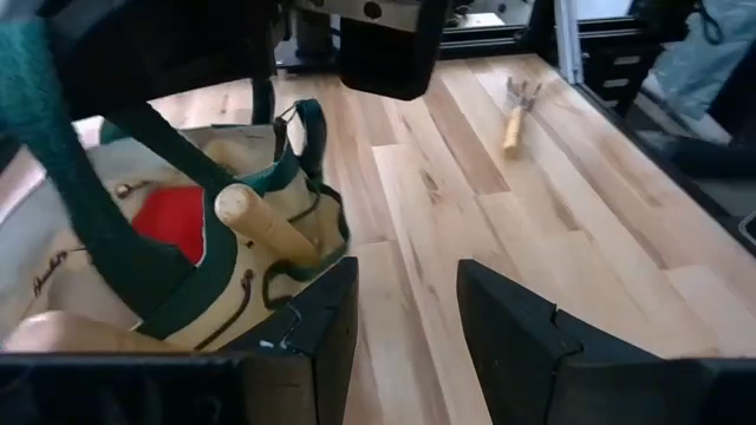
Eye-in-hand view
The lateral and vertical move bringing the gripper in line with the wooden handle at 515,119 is 15.9 cm right and 0.5 cm up.
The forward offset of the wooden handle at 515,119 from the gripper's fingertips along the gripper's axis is 39.6 cm.
